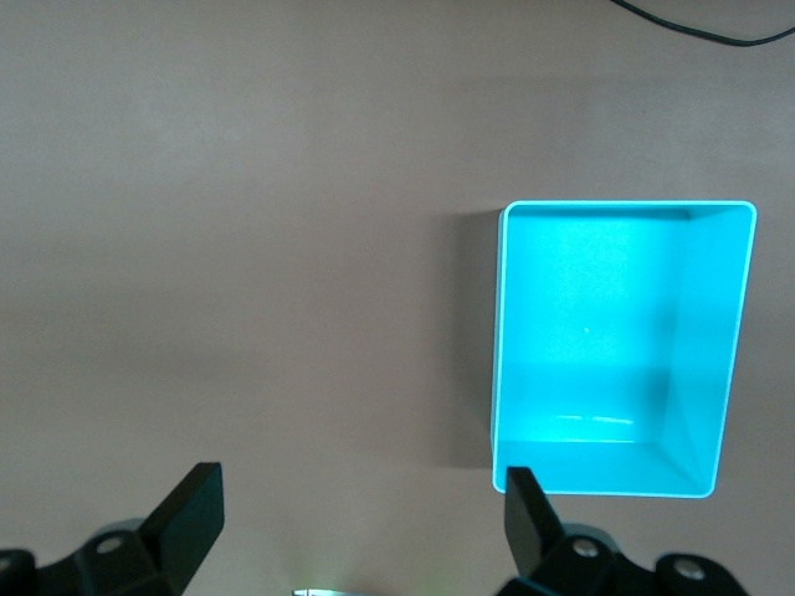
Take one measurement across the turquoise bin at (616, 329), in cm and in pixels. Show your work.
Actual size ≈ 31.2 cm
Edges: (617, 494), (628, 201)
Size in the image = √((628 - 617)² + (494 - 201)²) = 293 px
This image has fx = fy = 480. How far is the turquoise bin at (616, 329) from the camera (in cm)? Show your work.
Depth = focal length · actual size / size in the image = 480 · 31.2 / 293 = 51.1 cm
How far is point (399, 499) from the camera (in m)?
0.613
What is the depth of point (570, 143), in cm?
51.1
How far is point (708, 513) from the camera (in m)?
0.593
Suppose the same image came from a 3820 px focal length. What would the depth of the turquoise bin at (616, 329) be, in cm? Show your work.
Depth = focal length · actual size / size in the image = 3820 · 31.2 / 293 = 406.8 cm
